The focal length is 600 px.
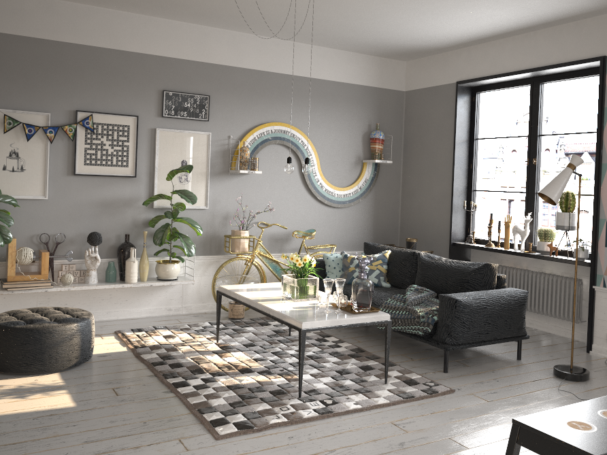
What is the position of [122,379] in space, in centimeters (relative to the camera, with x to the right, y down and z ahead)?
(-124, 104, 424)

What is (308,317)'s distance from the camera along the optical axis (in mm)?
4038

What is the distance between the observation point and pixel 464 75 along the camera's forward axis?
6.65 meters

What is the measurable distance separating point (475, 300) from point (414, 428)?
4.60ft

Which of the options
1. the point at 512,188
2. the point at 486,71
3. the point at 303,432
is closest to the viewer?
the point at 303,432

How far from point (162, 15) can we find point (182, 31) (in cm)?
27

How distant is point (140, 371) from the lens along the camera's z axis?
14.5ft

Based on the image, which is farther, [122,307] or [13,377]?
[122,307]

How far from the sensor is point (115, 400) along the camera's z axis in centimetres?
384

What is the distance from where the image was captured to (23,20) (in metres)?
5.36

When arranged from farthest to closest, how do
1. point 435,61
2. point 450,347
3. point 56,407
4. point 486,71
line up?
point 435,61
point 486,71
point 450,347
point 56,407

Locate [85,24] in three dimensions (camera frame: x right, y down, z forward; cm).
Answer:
(-205, -191, 561)

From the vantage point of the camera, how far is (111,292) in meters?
5.96

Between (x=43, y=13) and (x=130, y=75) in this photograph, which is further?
(x=130, y=75)

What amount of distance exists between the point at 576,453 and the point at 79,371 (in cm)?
335

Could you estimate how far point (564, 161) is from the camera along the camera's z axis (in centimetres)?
4072

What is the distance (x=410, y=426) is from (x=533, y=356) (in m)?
2.06

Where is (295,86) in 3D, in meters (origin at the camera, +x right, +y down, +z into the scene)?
(-0.09, -1.60, 6.77)

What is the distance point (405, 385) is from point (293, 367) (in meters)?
0.85

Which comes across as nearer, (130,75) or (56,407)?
(56,407)

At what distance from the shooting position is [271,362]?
4.70 m

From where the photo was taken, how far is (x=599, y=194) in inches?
206

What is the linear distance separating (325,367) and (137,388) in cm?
137
